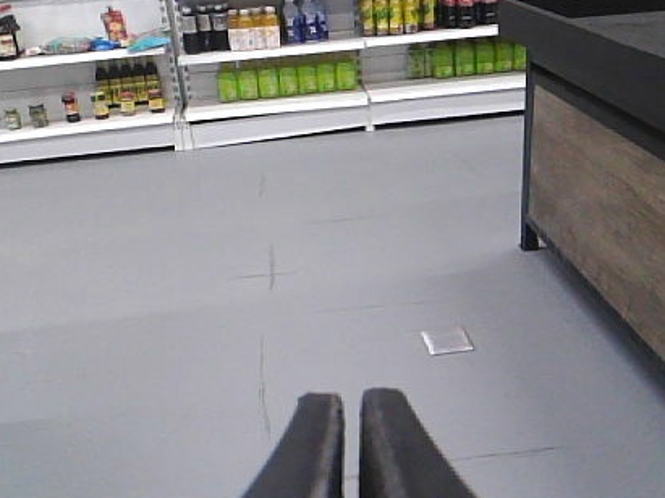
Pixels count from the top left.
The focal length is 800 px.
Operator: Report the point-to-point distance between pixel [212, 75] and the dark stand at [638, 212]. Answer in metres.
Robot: 2.88
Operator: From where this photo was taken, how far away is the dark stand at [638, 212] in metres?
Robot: 1.68
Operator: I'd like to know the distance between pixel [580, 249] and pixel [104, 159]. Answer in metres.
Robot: 2.60
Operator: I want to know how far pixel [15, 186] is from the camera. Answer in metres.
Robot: 3.63
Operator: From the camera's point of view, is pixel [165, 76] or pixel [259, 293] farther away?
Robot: pixel [165, 76]
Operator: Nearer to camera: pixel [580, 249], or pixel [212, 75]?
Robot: pixel [580, 249]
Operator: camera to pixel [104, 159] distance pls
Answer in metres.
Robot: 3.93
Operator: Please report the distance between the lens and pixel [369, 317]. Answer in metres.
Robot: 2.20
